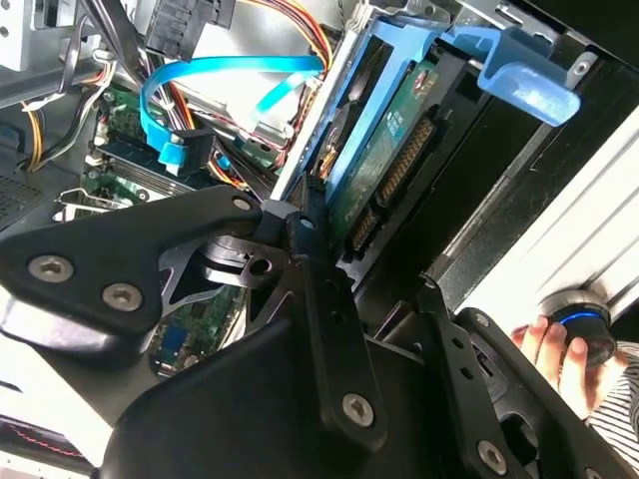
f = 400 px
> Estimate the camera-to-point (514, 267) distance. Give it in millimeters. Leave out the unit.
392
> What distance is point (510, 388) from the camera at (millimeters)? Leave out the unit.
99
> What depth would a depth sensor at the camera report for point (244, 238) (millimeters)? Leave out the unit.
106
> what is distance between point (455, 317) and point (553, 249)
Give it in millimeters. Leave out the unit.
320
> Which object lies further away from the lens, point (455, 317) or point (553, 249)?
point (553, 249)
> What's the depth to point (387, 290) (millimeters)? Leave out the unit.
120
